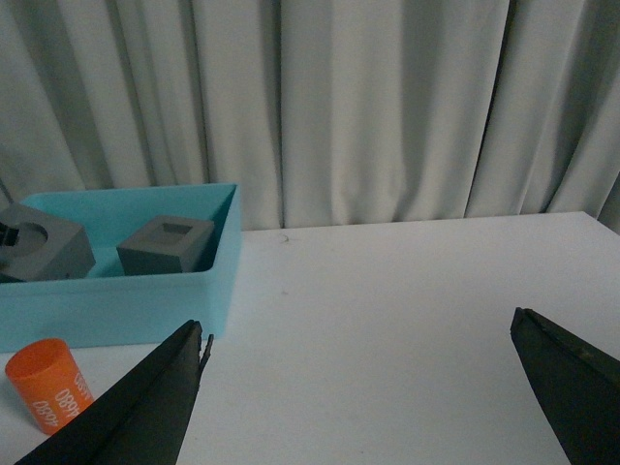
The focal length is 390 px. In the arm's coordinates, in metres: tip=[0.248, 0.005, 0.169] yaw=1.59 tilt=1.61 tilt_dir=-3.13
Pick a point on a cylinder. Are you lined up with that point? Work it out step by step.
Cylinder: at (46, 384)
Going straight down, the gripper lands: below the picture
Error right in the picture ≈ -0.243 m
Error up in the picture ≈ 0.156 m
Picture right, in the arm's axes = (cos(yaw), sin(yaw)) = (cos(1.59), sin(1.59)) = (-0.019, 1.000)
Picture up, in the arm's axes = (-sin(yaw), cos(yaw)) = (-1.000, -0.019)
Move = error right × picture right + error up × picture up = -0.243 × (-0.019, 1.000) + 0.156 × (-1.000, -0.019) = (-0.151, -0.246) m
Goal = tip + move = (0.248, 0.005) + (-0.151, -0.246) = (0.097, -0.241) m
Length of the move = √((-0.151)² + (-0.246)²) = 0.289 m
Lined up (within 0.02 m)? 0.289 ≥ 0.02, so no
